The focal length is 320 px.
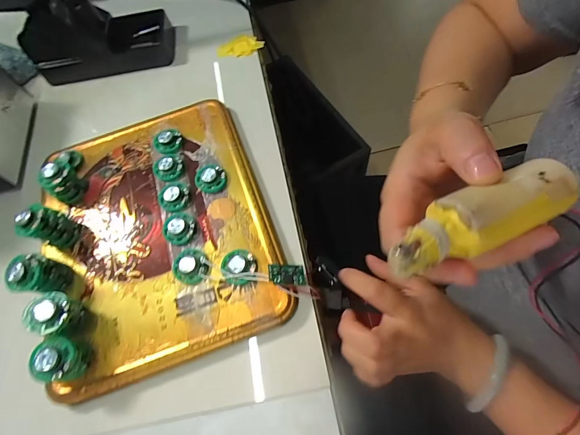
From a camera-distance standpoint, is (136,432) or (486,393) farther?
(486,393)

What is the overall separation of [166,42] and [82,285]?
11.67 inches

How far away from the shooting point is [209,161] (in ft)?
0.99

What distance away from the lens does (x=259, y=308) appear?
0.24 metres

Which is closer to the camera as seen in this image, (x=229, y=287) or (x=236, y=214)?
(x=229, y=287)

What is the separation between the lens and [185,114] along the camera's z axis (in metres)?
0.33

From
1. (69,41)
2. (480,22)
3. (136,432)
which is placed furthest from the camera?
(69,41)

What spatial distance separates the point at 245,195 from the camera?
0.28 metres

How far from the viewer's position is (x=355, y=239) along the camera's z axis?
2.053 feet

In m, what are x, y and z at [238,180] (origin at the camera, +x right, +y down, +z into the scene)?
(-0.047, -0.034, 0.290)

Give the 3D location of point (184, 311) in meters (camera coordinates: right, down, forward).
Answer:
(-0.081, 0.072, 0.245)

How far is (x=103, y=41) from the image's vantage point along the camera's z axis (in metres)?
0.36

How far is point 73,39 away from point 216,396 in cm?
39.7

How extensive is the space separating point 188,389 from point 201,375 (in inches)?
0.51

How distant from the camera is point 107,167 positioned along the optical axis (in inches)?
12.25

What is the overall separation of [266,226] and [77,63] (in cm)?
31.2

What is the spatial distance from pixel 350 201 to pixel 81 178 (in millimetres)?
446

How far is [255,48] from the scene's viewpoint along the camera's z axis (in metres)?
0.38

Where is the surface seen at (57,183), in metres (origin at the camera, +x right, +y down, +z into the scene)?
(-0.204, -0.030, 0.279)

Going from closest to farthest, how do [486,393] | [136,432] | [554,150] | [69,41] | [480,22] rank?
[554,150]
[136,432]
[486,393]
[480,22]
[69,41]

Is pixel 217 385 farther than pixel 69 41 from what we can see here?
No

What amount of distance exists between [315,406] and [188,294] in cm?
12.4

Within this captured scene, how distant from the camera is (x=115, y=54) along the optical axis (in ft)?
1.22
